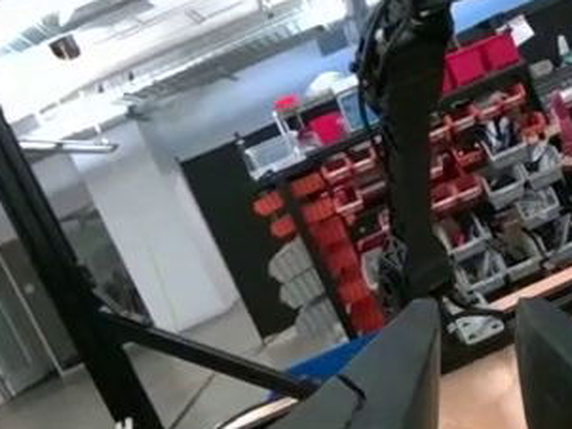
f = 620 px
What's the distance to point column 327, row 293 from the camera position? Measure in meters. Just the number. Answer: 2.592
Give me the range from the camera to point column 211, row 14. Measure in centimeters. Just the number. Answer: 442.1
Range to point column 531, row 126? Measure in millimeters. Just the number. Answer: 2092
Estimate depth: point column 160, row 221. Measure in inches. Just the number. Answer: 194.8
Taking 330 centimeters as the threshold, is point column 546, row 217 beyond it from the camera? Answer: no
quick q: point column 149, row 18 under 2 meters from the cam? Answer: no
